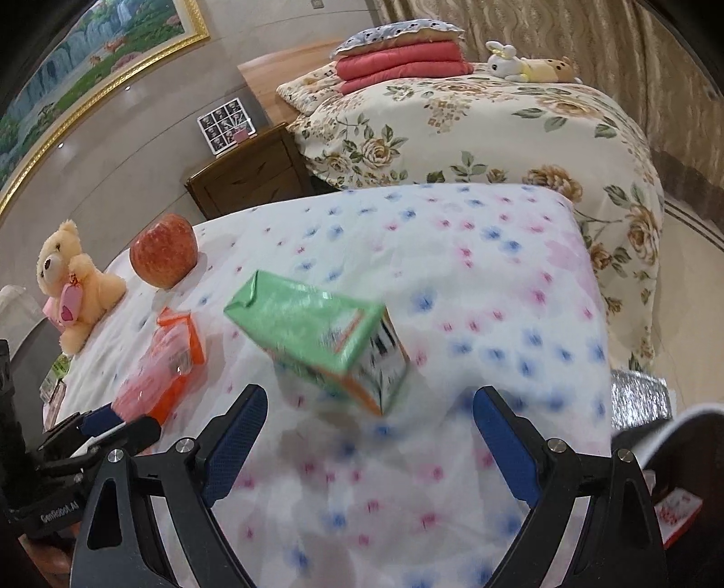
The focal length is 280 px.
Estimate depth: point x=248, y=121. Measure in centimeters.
Around 106 cm
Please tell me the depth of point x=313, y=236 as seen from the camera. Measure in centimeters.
Around 24 cm
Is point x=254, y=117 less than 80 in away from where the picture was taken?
Yes
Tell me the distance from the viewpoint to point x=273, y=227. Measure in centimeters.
Around 28 cm
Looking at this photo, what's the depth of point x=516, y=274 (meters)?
Around 0.15 m
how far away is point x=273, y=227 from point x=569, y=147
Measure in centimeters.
Around 65 cm
